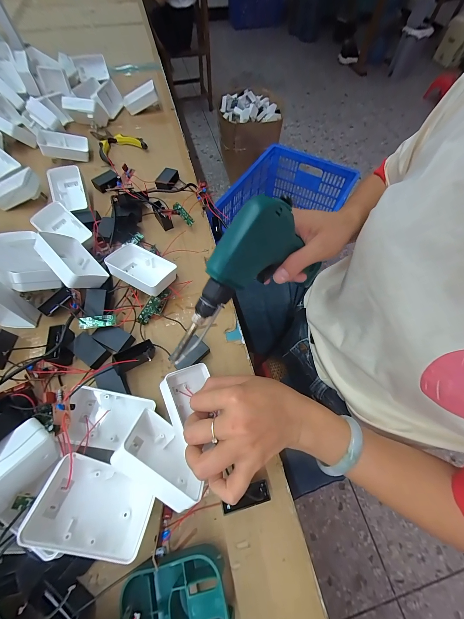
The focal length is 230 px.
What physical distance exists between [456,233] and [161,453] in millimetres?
332

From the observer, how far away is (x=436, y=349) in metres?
0.17

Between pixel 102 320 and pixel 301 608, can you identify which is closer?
pixel 301 608

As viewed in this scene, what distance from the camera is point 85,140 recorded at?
0.53 meters

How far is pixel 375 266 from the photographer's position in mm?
229

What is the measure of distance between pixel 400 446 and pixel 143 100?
86.5cm

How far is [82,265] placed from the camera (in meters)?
0.35

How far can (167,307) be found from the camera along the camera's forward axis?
35.7 centimetres

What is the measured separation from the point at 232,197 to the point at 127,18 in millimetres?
800

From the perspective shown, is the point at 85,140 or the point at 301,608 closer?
the point at 301,608

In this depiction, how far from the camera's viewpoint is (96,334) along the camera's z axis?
0.32 metres

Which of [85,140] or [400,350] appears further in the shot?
[85,140]

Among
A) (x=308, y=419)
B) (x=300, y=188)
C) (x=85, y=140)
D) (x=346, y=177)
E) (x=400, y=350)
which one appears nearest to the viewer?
(x=400, y=350)

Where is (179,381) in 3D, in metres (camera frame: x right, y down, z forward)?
(-0.064, 0.087, 0.284)

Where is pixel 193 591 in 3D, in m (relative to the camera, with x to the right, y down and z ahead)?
(-0.032, 0.240, 0.198)

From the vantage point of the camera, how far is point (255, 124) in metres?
1.32

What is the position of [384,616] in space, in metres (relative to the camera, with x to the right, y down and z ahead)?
(0.469, 0.944, 0.718)

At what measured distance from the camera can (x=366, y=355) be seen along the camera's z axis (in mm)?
245

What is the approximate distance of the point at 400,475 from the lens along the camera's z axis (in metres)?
0.23

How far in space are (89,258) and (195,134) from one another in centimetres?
194.6

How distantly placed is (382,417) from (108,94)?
36.17 inches

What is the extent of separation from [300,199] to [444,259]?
4.410ft

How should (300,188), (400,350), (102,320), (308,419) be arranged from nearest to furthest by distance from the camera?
(400,350) → (308,419) → (102,320) → (300,188)
